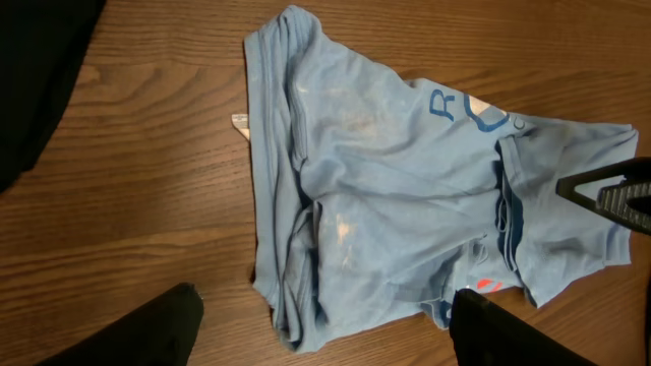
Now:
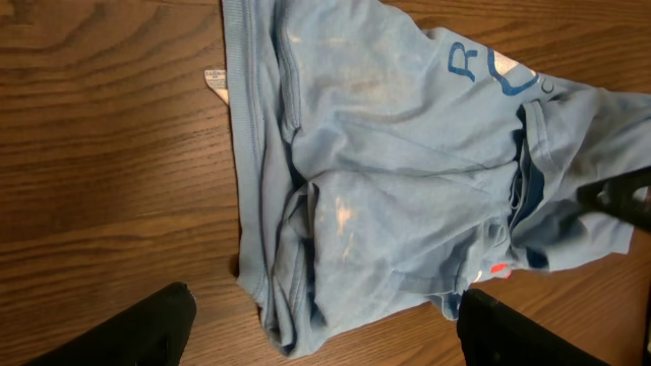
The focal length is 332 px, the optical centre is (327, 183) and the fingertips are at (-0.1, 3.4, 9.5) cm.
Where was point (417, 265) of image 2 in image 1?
[409, 278]
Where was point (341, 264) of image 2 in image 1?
[340, 270]
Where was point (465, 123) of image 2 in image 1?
[447, 155]
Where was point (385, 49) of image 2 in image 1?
[374, 96]
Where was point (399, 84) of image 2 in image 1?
[387, 124]
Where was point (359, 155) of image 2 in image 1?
[356, 181]
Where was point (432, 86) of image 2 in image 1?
[416, 125]
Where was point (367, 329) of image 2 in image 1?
[366, 336]
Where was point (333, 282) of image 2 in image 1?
[333, 284]
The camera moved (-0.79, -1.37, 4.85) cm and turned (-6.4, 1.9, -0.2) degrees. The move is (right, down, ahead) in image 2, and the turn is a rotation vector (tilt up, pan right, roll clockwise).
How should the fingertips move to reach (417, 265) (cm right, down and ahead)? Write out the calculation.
Same point in image 1: (409, 278)
Lens distortion: small
Without the rotation = (409, 278) rotated by (6.4, -1.9, 0.2) degrees = (395, 239)
Parallax in y = 239 - 265 = -26 px
Pixels from centre = 239 - 183 = 56 px
Depth = (focal length * move down - pixels from centre * move ahead) / parallax = (332 * (-1.37) - 56 * 4.85) / (-26) = (-454.84 - 271.6) / (-26) = -726.44 / (-26) = 27.9 cm
Right of the camera = (x - centre x) * depth / focal length = (417 - 327) * 27.9 / 332 = 7.6 cm
Down from the camera = (y - centre y) * depth / focal length = (265 - 183) * 27.9 / 332 = 6.9 cm
From the fingertips = (right, down, depth) - fingertips = (7.6, 6.9, 27.9) - (-0.1, 3.4, 9.5) = (7.7, 3.5, 18.4) cm
Between the fingers? no
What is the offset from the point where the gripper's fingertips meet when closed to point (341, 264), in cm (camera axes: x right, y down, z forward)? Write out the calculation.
Same point in image 1: (340, 270)
Lens distortion: small
Without the rotation = (340, 270) rotated by (6.4, -1.9, 0.2) degrees = (329, 231)
Parallax in y = 231 - 264 = -33 px
Pixels from centre = 231 - 183 = 48 px
Depth = (focal length * move down - pixels from centre * move ahead) / parallax = (332 * (-1.37) - 48 * 4.85) / (-33) = (-454.84 - 232.8) / (-33) = -687.64 / (-33) = 20.8 cm
Right of the camera = (x - centre x) * depth / focal length = (341 - 327) * 20.8 / 332 = 0.9 cm
Down from the camera = (y - centre y) * depth / focal length = (264 - 183) * 20.8 / 332 = 5.1 cm
From the fingertips = (right, down, depth) - fingertips = (0.9, 5.1, 20.8) - (-0.1, 3.4, 9.5) = (1.0, 1.7, 11.3) cm
Between the fingers? no
